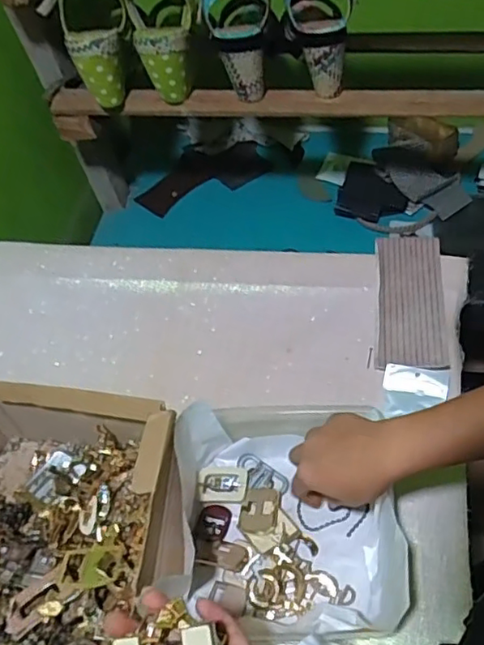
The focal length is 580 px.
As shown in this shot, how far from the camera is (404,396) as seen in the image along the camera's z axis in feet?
1.952

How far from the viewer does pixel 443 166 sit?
98.4 centimetres

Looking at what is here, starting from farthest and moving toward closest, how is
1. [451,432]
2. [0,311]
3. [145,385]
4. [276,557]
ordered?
1. [0,311]
2. [145,385]
3. [276,557]
4. [451,432]

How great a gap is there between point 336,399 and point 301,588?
7.89 inches

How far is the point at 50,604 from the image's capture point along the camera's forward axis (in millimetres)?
495

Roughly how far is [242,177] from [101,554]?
2.418ft

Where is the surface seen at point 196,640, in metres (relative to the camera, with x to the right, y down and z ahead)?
(-0.023, 0.181, 0.336)

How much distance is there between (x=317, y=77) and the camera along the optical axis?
73.1 cm

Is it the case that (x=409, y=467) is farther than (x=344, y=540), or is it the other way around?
(x=344, y=540)

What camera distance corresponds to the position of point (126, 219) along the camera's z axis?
1.066 m

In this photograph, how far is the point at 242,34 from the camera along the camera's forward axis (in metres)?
0.691

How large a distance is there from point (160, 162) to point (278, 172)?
22.3cm

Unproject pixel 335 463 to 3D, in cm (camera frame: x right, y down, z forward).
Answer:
(7.7, 11.3, 45.5)

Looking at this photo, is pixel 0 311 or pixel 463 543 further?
pixel 0 311

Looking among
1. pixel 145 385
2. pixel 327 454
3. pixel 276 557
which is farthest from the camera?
pixel 145 385

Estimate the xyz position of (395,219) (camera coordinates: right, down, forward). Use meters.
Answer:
(0.260, -0.172, 0.935)

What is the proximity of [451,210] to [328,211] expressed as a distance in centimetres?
21.0

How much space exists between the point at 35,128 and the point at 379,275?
582mm

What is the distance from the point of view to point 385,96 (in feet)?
2.363

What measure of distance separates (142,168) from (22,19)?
32.1 cm

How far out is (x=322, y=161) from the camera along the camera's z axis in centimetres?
109.8

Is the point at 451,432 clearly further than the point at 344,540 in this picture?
No

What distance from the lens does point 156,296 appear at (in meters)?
0.729
